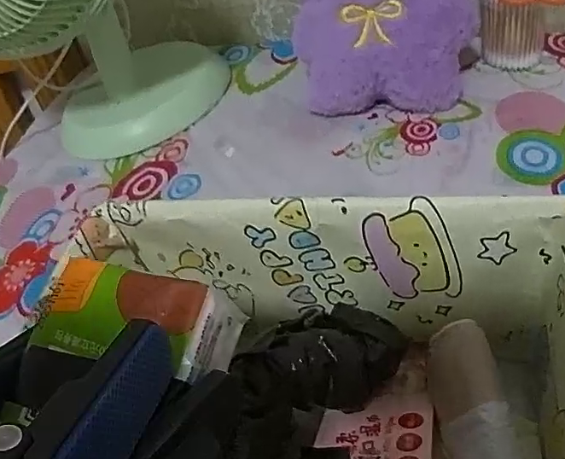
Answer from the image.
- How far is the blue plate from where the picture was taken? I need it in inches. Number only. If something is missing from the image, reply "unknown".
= unknown
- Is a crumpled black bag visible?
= Yes.
